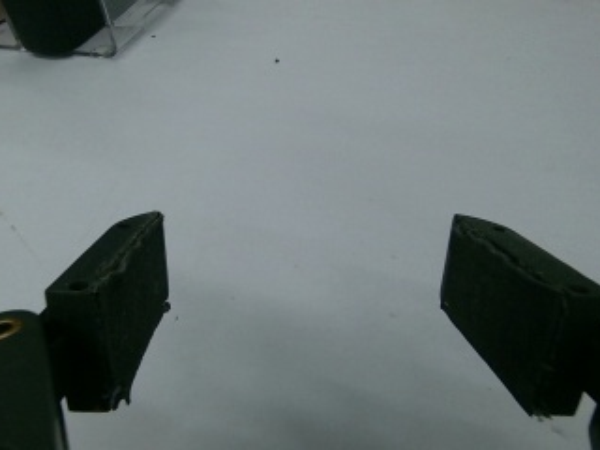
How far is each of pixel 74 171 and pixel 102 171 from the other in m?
0.015

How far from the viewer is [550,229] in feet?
0.566

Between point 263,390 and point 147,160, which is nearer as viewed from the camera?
point 263,390

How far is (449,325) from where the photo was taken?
14.2cm

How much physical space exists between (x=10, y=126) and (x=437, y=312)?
0.795ft

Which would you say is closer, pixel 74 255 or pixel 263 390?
pixel 263 390

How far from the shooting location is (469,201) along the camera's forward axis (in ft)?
0.601

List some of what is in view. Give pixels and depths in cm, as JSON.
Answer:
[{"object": "black book", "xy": [51, 23], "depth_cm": 25.9}]

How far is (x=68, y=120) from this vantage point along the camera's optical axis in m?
0.224

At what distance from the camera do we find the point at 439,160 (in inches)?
7.96

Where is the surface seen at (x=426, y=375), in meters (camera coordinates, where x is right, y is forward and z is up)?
(0.039, 0.131, -0.047)

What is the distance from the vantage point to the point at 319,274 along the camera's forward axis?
15.6cm

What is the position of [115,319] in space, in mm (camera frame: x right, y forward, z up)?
(-32, 69, -17)

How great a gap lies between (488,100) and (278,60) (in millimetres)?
131

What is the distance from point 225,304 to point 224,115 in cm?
12.3

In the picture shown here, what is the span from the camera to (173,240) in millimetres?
166

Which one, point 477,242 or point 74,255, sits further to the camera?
point 74,255

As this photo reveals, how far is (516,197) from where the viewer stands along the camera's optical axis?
0.185 m
